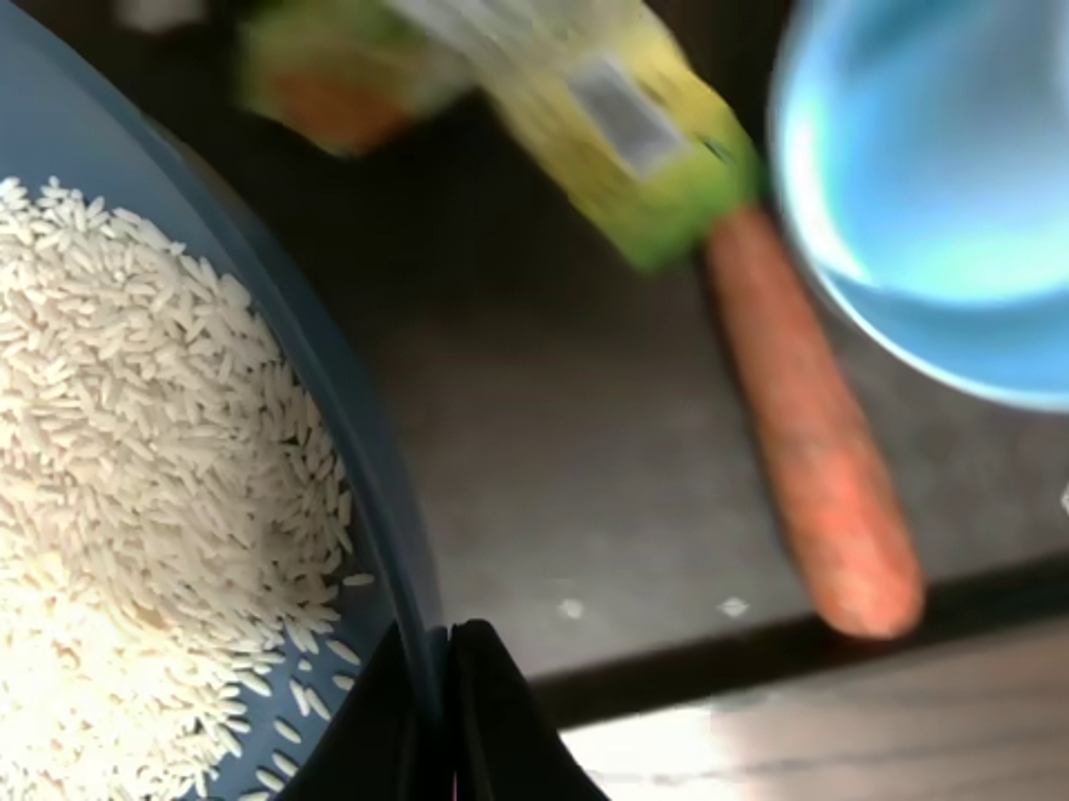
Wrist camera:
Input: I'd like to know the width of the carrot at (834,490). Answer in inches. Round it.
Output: 1 in.
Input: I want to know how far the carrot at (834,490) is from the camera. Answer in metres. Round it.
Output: 0.18 m.
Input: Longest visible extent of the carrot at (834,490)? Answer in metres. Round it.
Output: 0.12 m.
